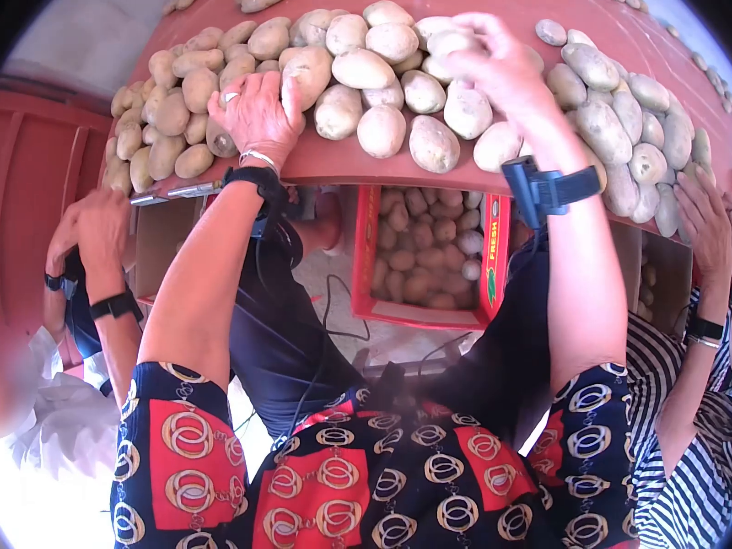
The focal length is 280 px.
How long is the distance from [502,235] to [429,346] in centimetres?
38.2

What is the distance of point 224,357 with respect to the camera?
0.197m

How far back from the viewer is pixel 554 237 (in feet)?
0.670

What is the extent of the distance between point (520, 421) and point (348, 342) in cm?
54.4

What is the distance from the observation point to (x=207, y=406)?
0.494 feet

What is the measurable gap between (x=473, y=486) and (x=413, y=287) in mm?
479

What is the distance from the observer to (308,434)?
24.0 centimetres

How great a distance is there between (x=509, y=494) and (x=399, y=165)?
13.75 inches

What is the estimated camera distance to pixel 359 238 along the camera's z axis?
0.495m

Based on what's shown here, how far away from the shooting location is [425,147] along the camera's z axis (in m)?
0.262

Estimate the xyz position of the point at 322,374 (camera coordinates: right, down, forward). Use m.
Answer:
(-0.061, 0.140, 0.375)

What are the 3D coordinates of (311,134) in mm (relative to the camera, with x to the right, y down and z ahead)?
(-66, -173, 312)

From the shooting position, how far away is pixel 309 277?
759 mm

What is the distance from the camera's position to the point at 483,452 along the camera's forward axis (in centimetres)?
21.1

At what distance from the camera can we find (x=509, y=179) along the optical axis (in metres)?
0.237

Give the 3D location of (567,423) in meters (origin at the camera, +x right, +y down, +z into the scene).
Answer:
(0.168, 0.120, 0.164)
